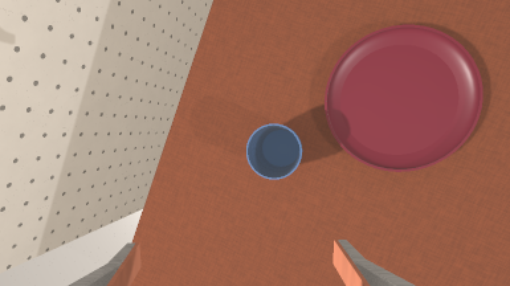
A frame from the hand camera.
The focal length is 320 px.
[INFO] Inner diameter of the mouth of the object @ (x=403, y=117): 0.17 m
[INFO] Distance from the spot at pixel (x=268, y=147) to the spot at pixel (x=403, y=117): 0.17 m
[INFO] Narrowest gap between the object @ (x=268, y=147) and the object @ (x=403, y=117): 0.04 m
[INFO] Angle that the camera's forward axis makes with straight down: 11°
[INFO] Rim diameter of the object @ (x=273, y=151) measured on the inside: 0.06 m
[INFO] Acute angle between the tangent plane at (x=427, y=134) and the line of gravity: 90°
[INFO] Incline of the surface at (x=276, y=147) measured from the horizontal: 0°
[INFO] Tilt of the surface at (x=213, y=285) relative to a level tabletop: 0°
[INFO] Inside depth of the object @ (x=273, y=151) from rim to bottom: 0.07 m
